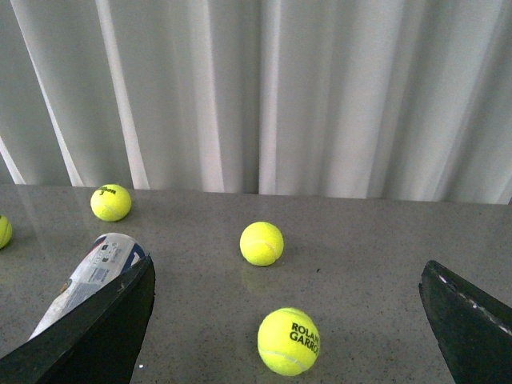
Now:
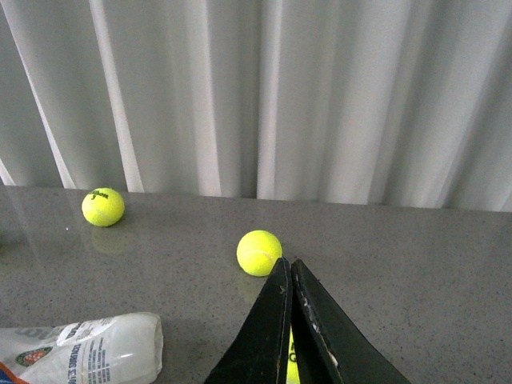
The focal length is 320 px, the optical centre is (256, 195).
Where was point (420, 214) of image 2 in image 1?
[418, 207]
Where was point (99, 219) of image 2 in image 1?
[107, 214]
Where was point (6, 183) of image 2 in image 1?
[16, 182]
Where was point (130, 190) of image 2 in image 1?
[135, 188]
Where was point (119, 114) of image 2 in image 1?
[125, 114]
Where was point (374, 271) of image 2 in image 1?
[372, 261]
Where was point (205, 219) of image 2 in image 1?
[209, 214]
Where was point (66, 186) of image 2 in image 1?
[74, 184]
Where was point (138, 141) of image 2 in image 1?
[144, 139]
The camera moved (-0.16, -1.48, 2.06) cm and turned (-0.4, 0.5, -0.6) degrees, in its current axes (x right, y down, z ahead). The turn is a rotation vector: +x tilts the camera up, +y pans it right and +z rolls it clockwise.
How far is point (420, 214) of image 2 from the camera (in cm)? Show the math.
Match in image 1: (418, 207)
Lens distortion: small
Corrected for the turn = (418, 207) rotated by (0.4, -0.5, 0.6) degrees = (414, 206)
Parallax in y = 206 - 214 = -8 px, too small to triangulate
Depth ≈ 65.4 cm
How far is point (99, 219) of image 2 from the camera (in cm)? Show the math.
Match in image 1: (107, 214)
Lens distortion: small
Corrected for the turn = (107, 214) rotated by (0.4, -0.5, 0.6) degrees = (103, 210)
Parallax in y = 210 - 219 = -9 px, too small to triangulate
Depth ≈ 55.8 cm
